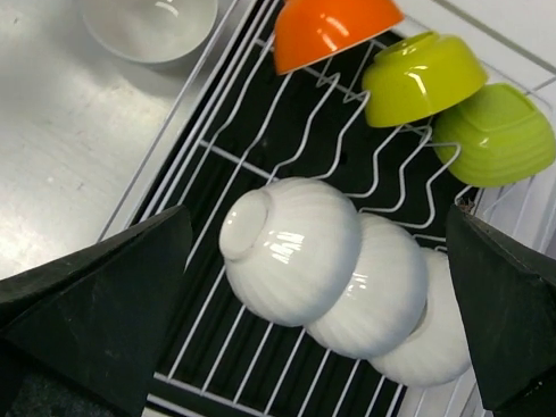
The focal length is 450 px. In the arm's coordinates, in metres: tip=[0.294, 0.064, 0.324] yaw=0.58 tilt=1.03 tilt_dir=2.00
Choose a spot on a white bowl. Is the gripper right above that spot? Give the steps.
White bowl: pixel (291, 232)
Going straight down, the gripper lands at: (269, 221)
Error right in the image ≈ 0.015 m
Error up in the image ≈ -0.008 m
Image right, in the arm's axes = (cos(yaw), sin(yaw)) = (cos(0.58), sin(0.58)) = (0.836, 0.548)
Image up, in the arm's axes = (-sin(yaw), cos(yaw)) = (-0.548, 0.836)
Move = error right × image right + error up × image up = 0.015 × (0.836, 0.548) + (-0.008) × (-0.548, 0.836) = (0.017, 0.002) m
Target = tip + move = (0.294, 0.064) + (0.017, 0.002) = (0.311, 0.066) m
Distance to move = √(0.017² + 0.002²) = 0.017 m
Lined up (within 0.02 m)? 0.017 < 0.02, so yes
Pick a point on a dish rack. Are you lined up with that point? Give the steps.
Dish rack: pixel (238, 374)
Going straight down, the gripper lands at: (269, 221)
Error right in the image ≈ -0.016 m
Error up in the image ≈ -0.132 m
Image right, in the arm's axes = (cos(yaw), sin(yaw)) = (cos(0.58), sin(0.58)) = (0.836, 0.548)
Image up, in the arm's axes = (-sin(yaw), cos(yaw)) = (-0.548, 0.836)
Move = error right × image right + error up × image up = -0.016 × (0.836, 0.548) + (-0.132) × (-0.548, 0.836) = (0.059, -0.119) m
Target = tip + move = (0.294, 0.064) + (0.059, -0.119) = (0.353, -0.055) m
Distance to move = √(0.059² + (-0.119)²) = 0.133 m
Lined up (within 0.02 m)? 0.133 ≥ 0.02, so no
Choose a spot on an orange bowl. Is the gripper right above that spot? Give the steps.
Orange bowl: pixel (339, 10)
Going straight down, the gripper lands at: (269, 221)
Error right in the image ≈ 0.048 m
Error up in the image ≈ 0.157 m
Image right, in the arm's axes = (cos(yaw), sin(yaw)) = (cos(0.58), sin(0.58)) = (0.836, 0.548)
Image up, in the arm's axes = (-sin(yaw), cos(yaw)) = (-0.548, 0.836)
Move = error right × image right + error up × image up = 0.048 × (0.836, 0.548) + 0.157 × (-0.548, 0.836) = (-0.046, 0.158) m
Target = tip + move = (0.294, 0.064) + (-0.046, 0.158) = (0.248, 0.222) m
Distance to move = √((-0.046)² + 0.158²) = 0.165 m
Lined up (within 0.02 m)? 0.165 ≥ 0.02, so no
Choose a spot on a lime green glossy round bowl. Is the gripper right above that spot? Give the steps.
Lime green glossy round bowl: pixel (428, 73)
Going straight down, the gripper lands at: (269, 221)
Error right in the image ≈ 0.122 m
Error up in the image ≈ 0.116 m
Image right, in the arm's axes = (cos(yaw), sin(yaw)) = (cos(0.58), sin(0.58)) = (0.836, 0.548)
Image up, in the arm's axes = (-sin(yaw), cos(yaw)) = (-0.548, 0.836)
Move = error right × image right + error up × image up = 0.122 × (0.836, 0.548) + 0.116 × (-0.548, 0.836) = (0.038, 0.164) m
Target = tip + move = (0.294, 0.064) + (0.038, 0.164) = (0.332, 0.228) m
Distance to move = √(0.038² + 0.164²) = 0.168 m
Lined up (within 0.02 m)? 0.168 ≥ 0.02, so no
